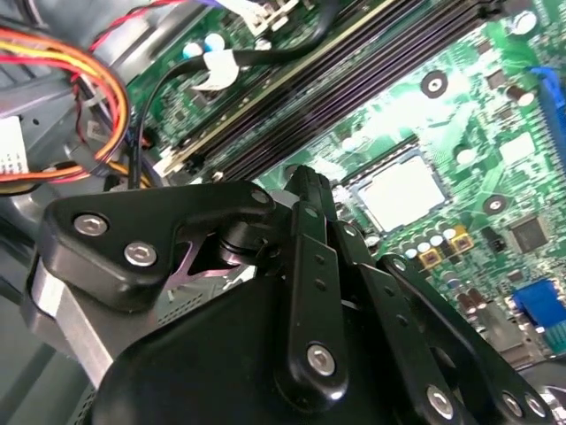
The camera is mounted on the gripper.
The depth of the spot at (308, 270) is 8.6 cm.
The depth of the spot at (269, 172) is 17.7 cm.
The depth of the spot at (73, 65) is 11.9 cm.
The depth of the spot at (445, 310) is 10.5 cm.
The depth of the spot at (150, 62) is 15.9 cm.
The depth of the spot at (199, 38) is 14.5 cm.
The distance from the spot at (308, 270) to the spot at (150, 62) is 12.9 cm.
